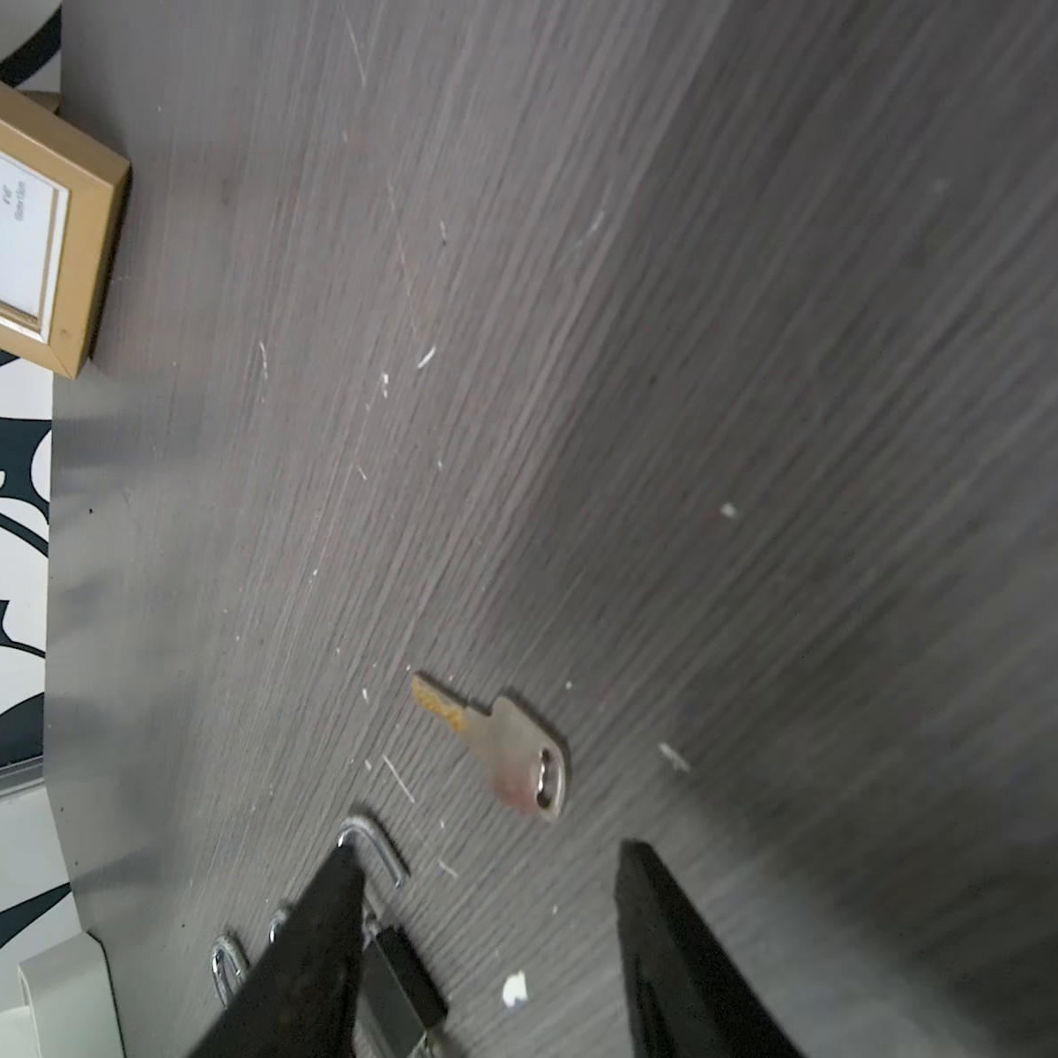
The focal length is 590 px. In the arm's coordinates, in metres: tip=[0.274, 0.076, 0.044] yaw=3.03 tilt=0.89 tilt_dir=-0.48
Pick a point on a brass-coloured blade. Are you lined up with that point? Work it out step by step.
Brass-coloured blade: pixel (514, 756)
Where the gripper would land if lowered vertically: (615, 789)
Offset right in the picture: about -0.027 m
Offset up in the picture: about -0.004 m
Picture right, in the arm's axes = (cos(yaw), sin(yaw)) = (cos(3.03), sin(3.03)) = (-0.994, 0.111)
Picture up, in the arm's axes = (-sin(yaw), cos(yaw)) = (-0.111, -0.994)
Move = offset right * picture right + offset up * picture up = -0.027 * (-0.994, 0.111) + (-0.004) * (-0.111, -0.994) = (0.027, 0.001) m
Goal = tip + move = (0.274, 0.076) + (0.027, 0.001) = (0.301, 0.077) m
Length of the move = sqrt(0.027^2 + 0.001^2) = 0.027 m
Lined up (within 0.02 m)? 0.027 >= 0.02, so no
